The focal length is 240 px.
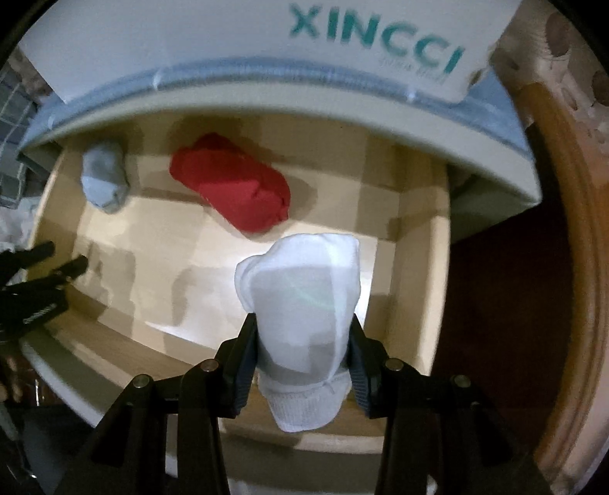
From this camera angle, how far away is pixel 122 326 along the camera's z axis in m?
0.213

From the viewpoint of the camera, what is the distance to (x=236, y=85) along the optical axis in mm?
105

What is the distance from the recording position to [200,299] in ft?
0.755

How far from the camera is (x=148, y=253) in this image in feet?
0.785

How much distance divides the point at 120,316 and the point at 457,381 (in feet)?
1.057

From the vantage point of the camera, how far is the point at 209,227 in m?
0.250

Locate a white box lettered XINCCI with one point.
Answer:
(263,39)

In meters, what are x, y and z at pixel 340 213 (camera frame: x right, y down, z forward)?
(0.037, -0.036, 0.243)

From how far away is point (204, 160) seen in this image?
0.645 feet

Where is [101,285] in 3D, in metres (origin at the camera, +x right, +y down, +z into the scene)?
(-0.268, 0.047, 0.224)

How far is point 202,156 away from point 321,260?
0.167 m

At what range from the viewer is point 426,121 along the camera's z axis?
104 millimetres

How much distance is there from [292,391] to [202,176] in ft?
0.618

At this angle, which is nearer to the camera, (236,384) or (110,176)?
(236,384)

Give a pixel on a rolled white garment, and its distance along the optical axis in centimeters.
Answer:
[302, 290], 10.0 centimeters

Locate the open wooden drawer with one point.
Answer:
[423,237]

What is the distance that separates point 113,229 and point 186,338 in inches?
7.15

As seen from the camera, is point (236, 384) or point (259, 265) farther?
point (259, 265)

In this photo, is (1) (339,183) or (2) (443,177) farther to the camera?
(1) (339,183)

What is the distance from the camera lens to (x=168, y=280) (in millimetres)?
233
